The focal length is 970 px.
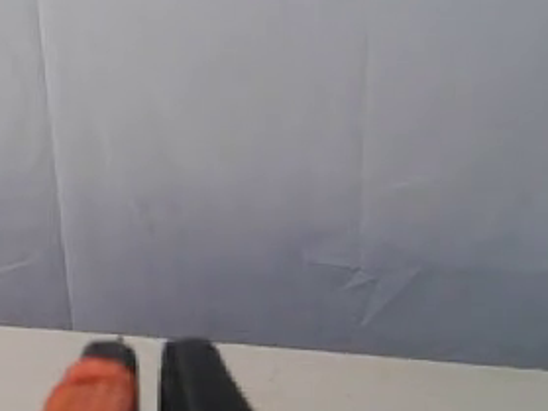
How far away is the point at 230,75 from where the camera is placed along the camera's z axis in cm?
71.2

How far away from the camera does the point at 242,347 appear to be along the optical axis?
691 mm

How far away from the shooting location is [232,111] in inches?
28.52

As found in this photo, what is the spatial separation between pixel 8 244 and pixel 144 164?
0.483 feet

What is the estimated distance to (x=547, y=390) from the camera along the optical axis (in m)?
0.670

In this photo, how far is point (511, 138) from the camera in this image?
28.11 inches

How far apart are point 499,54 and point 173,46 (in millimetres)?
228

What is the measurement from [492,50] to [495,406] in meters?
0.237

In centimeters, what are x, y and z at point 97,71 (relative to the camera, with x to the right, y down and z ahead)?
(-13.3, -10.1, 71.9)

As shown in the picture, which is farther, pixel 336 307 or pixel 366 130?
pixel 336 307

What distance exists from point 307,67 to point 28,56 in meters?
0.212

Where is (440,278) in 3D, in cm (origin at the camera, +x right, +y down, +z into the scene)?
(12.7, 5.5, 77.4)

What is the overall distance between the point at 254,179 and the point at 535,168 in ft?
0.661

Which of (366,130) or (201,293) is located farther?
(201,293)

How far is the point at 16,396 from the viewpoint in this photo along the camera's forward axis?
629 millimetres

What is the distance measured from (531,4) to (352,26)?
0.117 meters

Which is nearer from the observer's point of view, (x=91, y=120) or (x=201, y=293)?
(x=91, y=120)

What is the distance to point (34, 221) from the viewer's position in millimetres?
786

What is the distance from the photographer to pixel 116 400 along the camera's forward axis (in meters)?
0.100

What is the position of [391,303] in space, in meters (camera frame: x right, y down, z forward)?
(0.092, 0.077, 0.789)

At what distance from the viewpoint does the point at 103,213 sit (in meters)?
0.776
